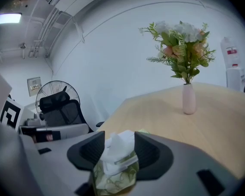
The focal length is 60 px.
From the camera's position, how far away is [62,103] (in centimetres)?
58.8

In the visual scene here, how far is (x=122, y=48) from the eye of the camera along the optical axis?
77.5 centimetres

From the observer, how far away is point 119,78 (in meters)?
0.90

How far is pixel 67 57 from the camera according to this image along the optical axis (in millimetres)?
1116

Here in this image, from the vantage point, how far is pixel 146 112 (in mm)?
369

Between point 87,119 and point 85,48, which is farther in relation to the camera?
point 87,119

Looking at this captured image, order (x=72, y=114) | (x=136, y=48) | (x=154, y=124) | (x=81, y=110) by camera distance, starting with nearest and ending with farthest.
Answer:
(x=154, y=124)
(x=72, y=114)
(x=136, y=48)
(x=81, y=110)

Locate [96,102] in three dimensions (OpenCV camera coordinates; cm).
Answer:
(-48.4, 8.7, 116.7)

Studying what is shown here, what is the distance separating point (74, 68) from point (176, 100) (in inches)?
66.19

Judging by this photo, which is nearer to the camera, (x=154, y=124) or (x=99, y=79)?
(x=154, y=124)

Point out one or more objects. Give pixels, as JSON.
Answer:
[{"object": "crumpled white wet wipe", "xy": [120, 148]}]

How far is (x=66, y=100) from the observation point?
62.7 cm

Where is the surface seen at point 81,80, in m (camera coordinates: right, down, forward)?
(-0.793, -0.345, 1.142)

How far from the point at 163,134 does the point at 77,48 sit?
5.693 ft

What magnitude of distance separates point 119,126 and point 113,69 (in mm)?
816

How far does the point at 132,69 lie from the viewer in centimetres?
81.7

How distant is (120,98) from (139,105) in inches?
20.29

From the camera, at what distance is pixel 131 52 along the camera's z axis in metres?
0.76
